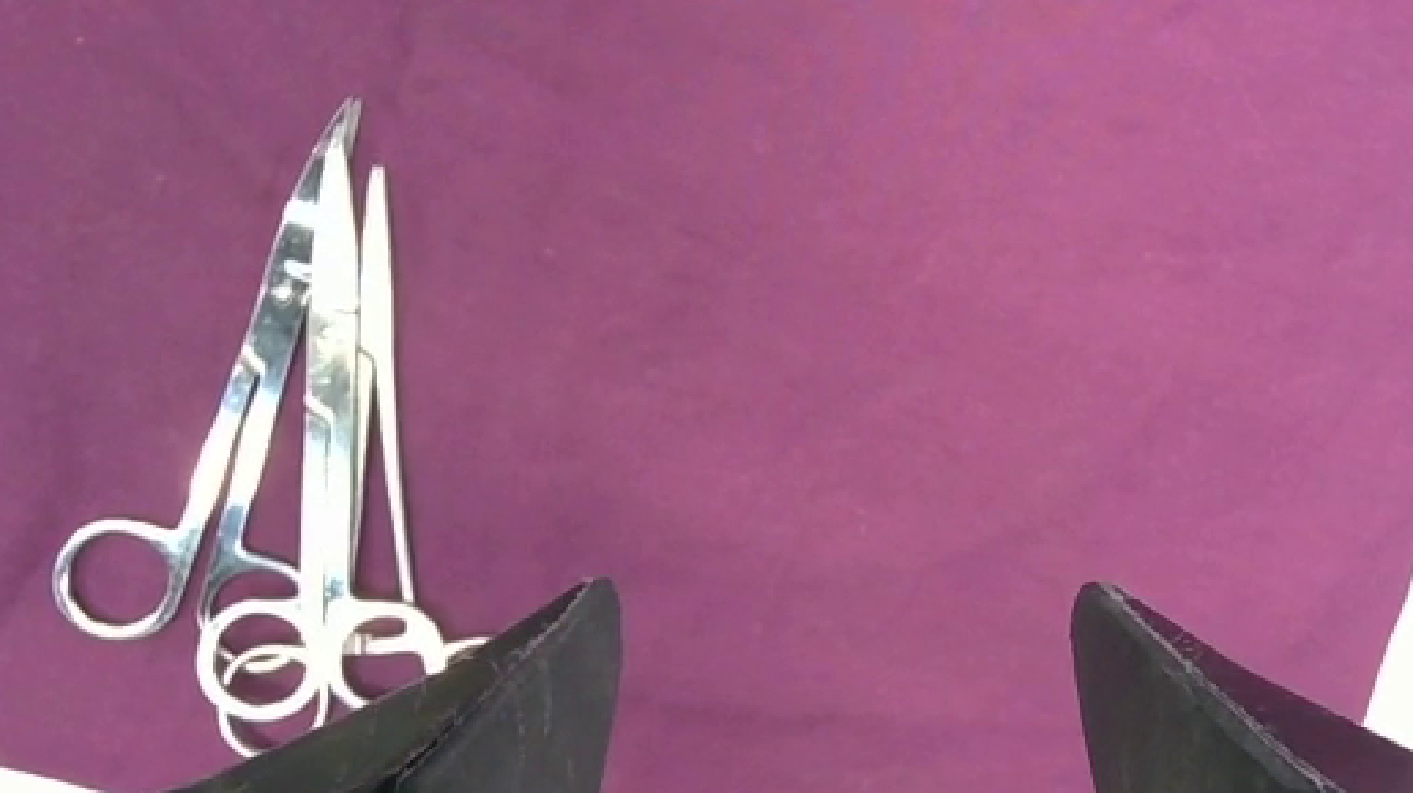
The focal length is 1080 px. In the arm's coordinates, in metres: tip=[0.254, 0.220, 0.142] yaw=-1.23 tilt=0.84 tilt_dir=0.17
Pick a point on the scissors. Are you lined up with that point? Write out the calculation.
Scissors: at (329, 397)
Where the gripper would land, going straight down: (754, 527)
Gap right in the picture ~ -0.099 m
Gap up in the picture ~ 0.032 m
Picture right, in the arm's axes = (cos(yaw), sin(yaw)) = (cos(-1.23), sin(-1.23)) = (0.334, -0.942)
Picture up, in the arm's axes = (-sin(yaw), cos(yaw)) = (0.942, 0.334)
Move = gap right * picture right + gap up * picture up = -0.099 * (0.334, -0.942) + 0.032 * (0.942, 0.334) = (-0.003, 0.104) m
Target = tip + move = (0.254, 0.220) + (-0.003, 0.104) = (0.251, 0.324) m
Length of the move = sqrt((-0.003)**2 + 0.104**2) = 0.104 m
Lined up (within 0.02 m)? 0.104 >= 0.02, so no
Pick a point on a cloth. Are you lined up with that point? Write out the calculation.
Cloth: at (914, 222)
Where the gripper would land, going straight down: (754, 527)
Gap right in the picture ~ 0.040 m
Gap up in the picture ~ 0.077 m
Picture right, in the arm's axes = (cos(yaw), sin(yaw)) = (cos(-1.23), sin(-1.23)) = (0.334, -0.942)
Picture up, in the arm's axes = (-sin(yaw), cos(yaw)) = (0.942, 0.334)
Move = gap right * picture right + gap up * picture up = 0.040 * (0.334, -0.942) + 0.077 * (0.942, 0.334) = (0.086, -0.012) m
Target = tip + move = (0.254, 0.220) + (0.086, -0.012) = (0.340, 0.208) m
Length of the move = sqrt(0.086**2 + (-0.012)**2) = 0.087 m
Lined up (within 0.02 m)? 0.087 >= 0.02, so no
